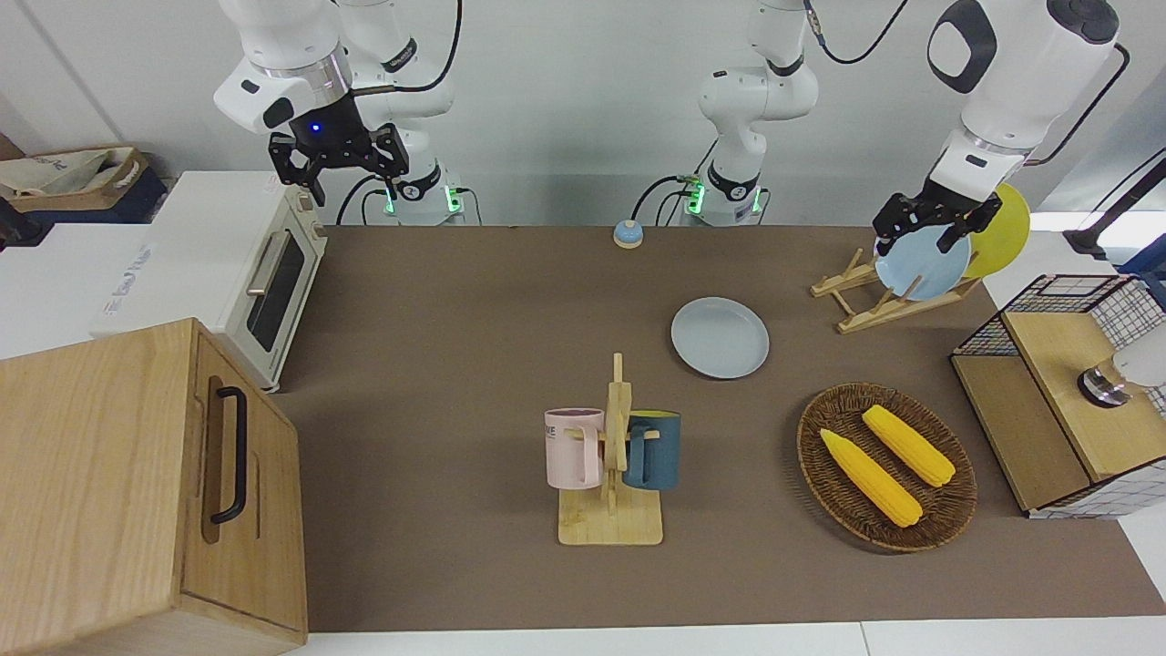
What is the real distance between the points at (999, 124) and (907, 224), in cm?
17.2
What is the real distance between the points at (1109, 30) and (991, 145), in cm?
12.9
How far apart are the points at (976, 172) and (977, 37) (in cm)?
14.0
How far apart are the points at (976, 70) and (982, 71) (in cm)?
0.5
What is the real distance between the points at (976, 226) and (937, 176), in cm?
19.0
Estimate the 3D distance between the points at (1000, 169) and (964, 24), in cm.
16.2
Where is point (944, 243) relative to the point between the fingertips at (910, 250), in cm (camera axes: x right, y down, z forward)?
4.2, -0.8, -1.1
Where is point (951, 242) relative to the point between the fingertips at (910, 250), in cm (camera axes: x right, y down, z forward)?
4.4, -0.7, -2.4
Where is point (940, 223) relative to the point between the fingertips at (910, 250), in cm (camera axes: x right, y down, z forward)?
0.5, -2.7, -6.0
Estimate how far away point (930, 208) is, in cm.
73.2
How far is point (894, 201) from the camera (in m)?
0.74
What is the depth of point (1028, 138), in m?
0.61
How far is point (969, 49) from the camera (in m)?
0.60
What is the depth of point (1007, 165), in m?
0.62
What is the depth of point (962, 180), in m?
0.62
